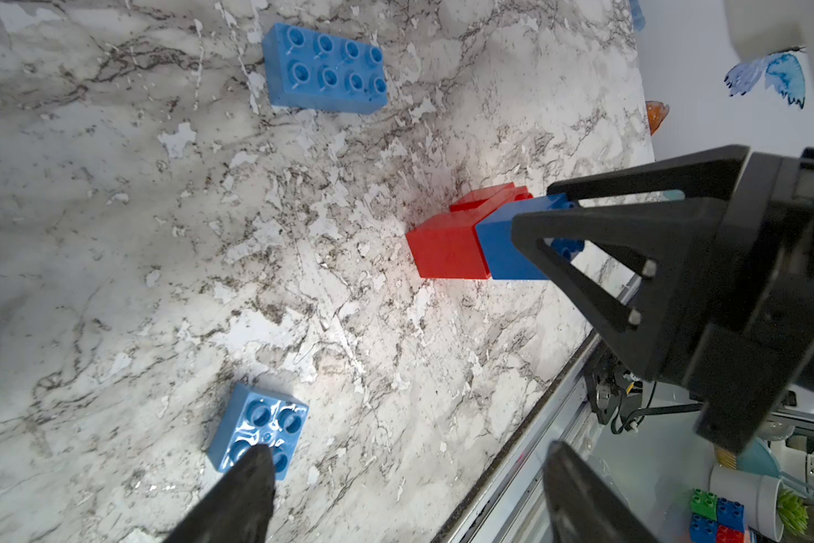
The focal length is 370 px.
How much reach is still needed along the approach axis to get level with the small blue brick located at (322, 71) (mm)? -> approx. 140 millimeters
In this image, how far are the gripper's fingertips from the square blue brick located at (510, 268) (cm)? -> approx. 11.4 centimeters
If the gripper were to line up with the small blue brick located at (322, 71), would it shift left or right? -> left
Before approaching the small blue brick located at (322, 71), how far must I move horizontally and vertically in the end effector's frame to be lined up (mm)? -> left: 39 millimeters, up: 77 millimeters
